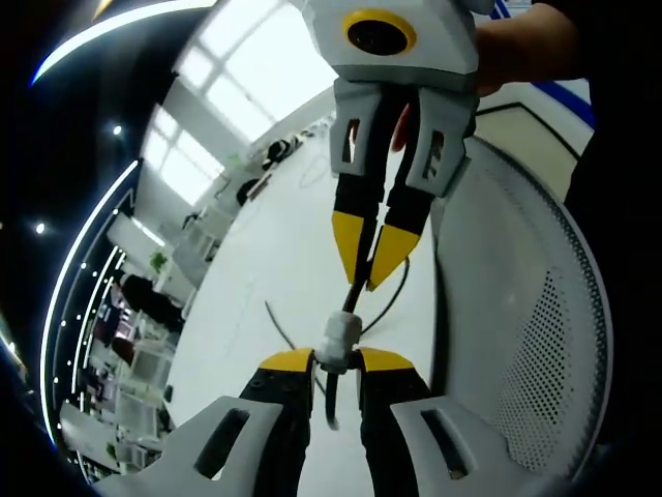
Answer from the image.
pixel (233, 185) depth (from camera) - 1662mm.
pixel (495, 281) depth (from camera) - 264mm.
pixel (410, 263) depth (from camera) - 388mm.
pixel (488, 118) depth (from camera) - 1483mm.
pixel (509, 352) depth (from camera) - 197mm.
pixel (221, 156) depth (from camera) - 2682mm.
